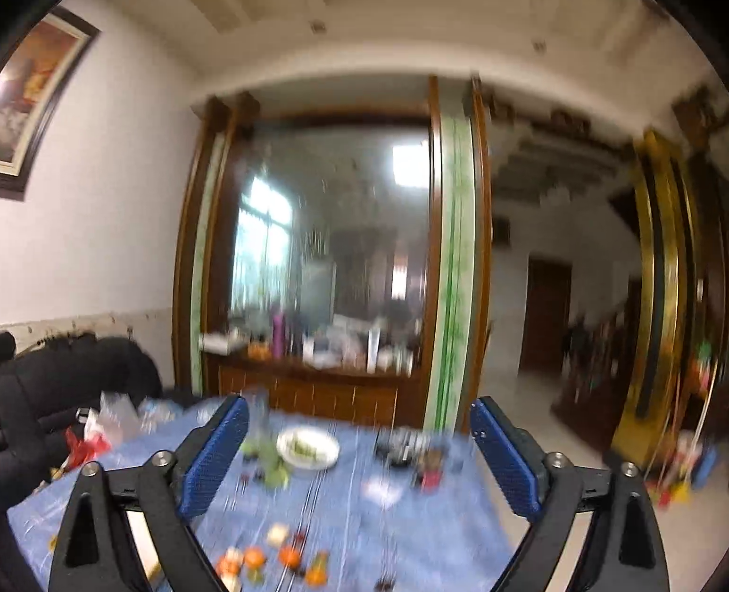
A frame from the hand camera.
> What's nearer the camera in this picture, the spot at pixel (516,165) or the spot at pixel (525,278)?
the spot at pixel (516,165)
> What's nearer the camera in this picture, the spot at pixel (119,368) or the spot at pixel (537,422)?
the spot at pixel (119,368)
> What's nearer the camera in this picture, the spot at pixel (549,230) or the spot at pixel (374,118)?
the spot at pixel (374,118)
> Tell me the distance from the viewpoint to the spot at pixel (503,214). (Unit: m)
4.28 m
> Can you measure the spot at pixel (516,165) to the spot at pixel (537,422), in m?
3.03 m
